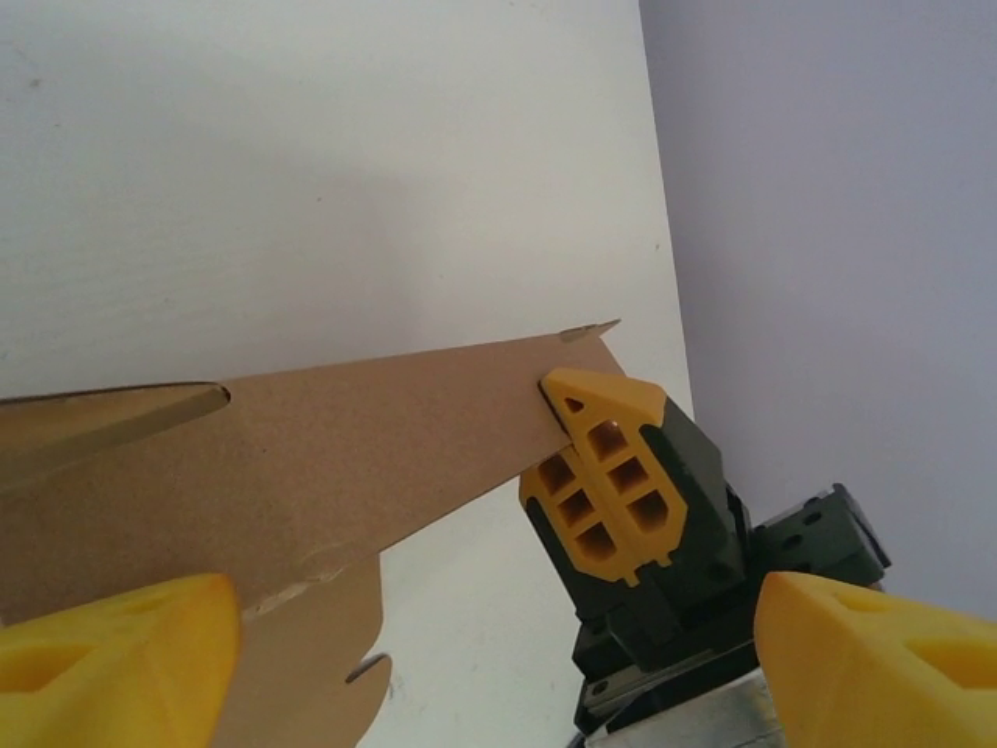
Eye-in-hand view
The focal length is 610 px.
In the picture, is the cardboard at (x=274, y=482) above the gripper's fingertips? yes
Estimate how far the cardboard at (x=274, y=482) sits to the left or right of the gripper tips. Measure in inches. left 1.5in
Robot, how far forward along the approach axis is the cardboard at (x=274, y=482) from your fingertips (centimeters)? approx. 1.4cm
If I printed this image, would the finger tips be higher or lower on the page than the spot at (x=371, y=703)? higher
